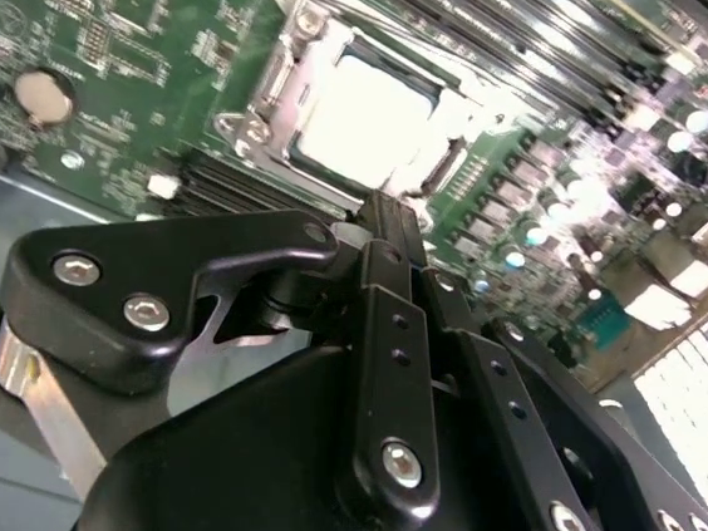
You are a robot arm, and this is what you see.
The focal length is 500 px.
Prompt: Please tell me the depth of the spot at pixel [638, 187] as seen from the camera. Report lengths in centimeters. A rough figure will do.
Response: 21 centimeters

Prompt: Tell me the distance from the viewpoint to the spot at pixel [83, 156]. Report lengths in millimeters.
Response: 207 millimeters

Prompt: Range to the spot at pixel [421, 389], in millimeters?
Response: 78 millimeters

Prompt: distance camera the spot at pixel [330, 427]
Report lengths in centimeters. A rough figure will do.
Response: 7 centimeters

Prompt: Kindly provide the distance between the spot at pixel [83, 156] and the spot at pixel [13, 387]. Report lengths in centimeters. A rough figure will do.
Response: 16 centimeters

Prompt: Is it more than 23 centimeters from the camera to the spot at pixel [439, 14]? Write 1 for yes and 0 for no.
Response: 0

